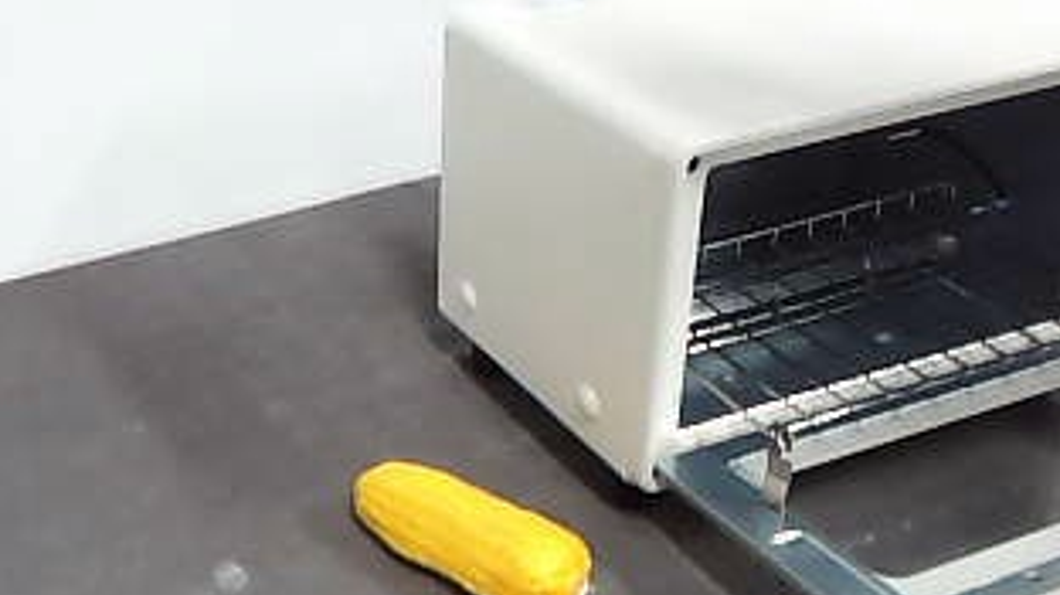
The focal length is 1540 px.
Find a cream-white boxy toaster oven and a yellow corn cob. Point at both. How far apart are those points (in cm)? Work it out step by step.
Cream-white boxy toaster oven: at (837, 229), depth ≈ 89.0 cm
Yellow corn cob: at (443, 525), depth ≈ 69.6 cm
Offset across the image ≈ 28.8 cm
Depth offset = 89.0 - 69.6 = 19.4 cm
Straight-line distance = √(offset across the image² + depth offset²) = √(28.8² + 19.4²) = 34.7 cm
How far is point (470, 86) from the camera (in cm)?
77.1
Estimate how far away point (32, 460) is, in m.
0.80
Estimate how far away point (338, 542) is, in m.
0.74
